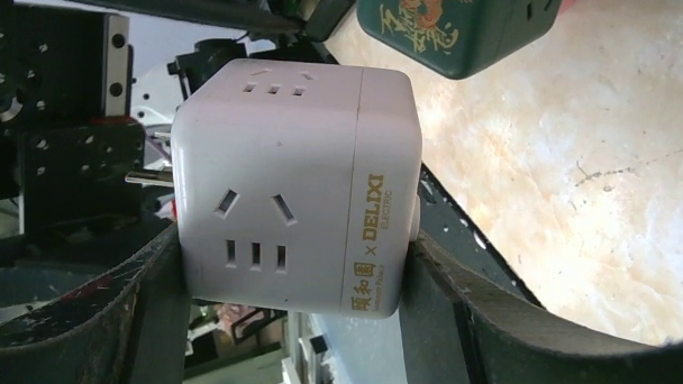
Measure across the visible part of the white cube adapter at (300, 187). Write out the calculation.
Physical size ≈ 5.6 cm
Opposite edges: (173, 179), (416, 195)
Size in pixels = √((416 − 173)² + (195 − 179)²) = 244 px
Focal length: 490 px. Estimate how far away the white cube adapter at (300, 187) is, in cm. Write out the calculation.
Depth = focal length × physical size / size in pixels = 490 × 5.6 / 244 = 11.2 cm
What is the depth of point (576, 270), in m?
0.246
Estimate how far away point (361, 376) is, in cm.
67.8
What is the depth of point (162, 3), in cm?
13.6
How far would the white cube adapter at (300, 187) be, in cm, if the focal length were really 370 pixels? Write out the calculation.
Depth = focal length × physical size / size in pixels = 370 × 5.6 / 244 = 8.5 cm
